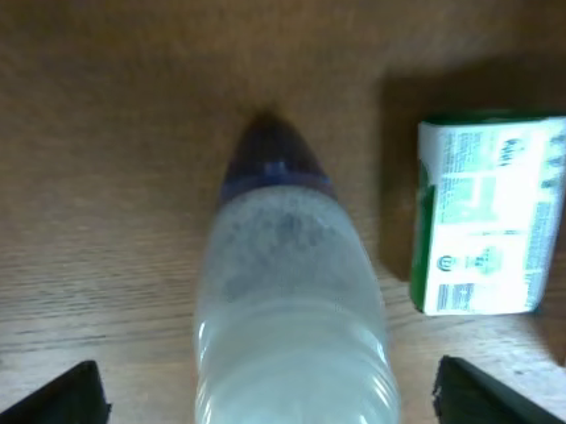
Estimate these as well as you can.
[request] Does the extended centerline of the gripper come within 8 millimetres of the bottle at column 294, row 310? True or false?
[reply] false
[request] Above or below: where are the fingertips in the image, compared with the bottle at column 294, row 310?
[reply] below
